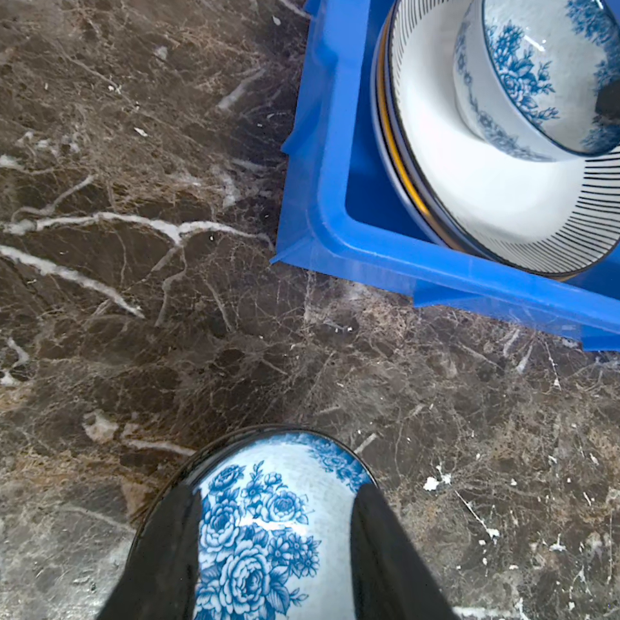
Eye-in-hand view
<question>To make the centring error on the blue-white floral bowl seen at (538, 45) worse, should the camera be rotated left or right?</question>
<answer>left</answer>
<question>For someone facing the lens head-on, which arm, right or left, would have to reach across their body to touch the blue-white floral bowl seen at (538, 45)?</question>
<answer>right</answer>
